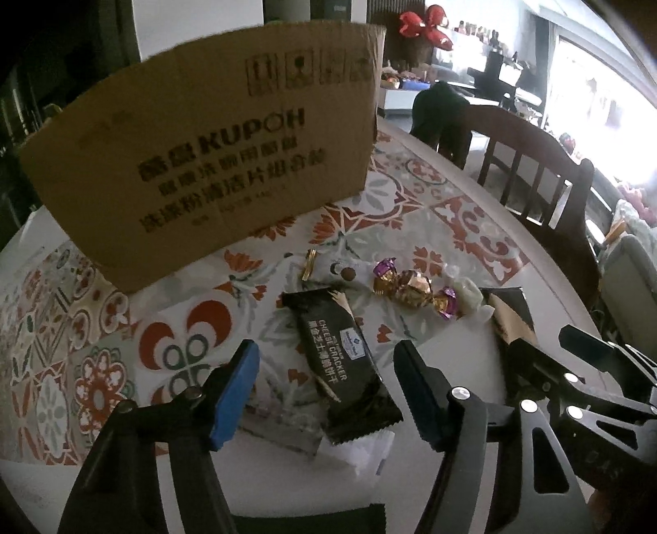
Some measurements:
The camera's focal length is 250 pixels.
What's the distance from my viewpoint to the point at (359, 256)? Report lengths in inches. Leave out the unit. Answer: 7.2
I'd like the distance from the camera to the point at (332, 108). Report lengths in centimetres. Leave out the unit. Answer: 13.5
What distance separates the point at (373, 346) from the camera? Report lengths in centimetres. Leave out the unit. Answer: 14.6
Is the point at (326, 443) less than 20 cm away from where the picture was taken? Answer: yes
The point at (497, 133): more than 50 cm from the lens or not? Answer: no
